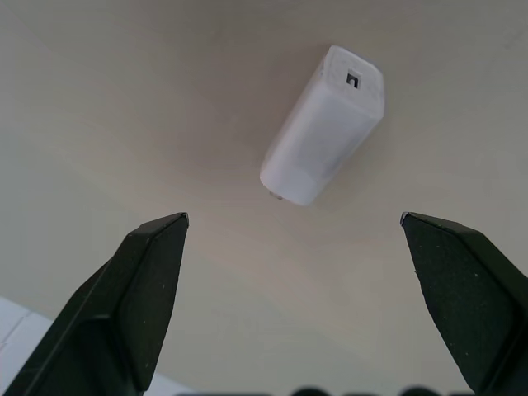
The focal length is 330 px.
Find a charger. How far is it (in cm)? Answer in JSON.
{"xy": [322, 125], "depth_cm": 11.5}
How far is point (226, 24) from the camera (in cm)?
11.4
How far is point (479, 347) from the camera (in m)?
0.068
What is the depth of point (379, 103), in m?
0.112
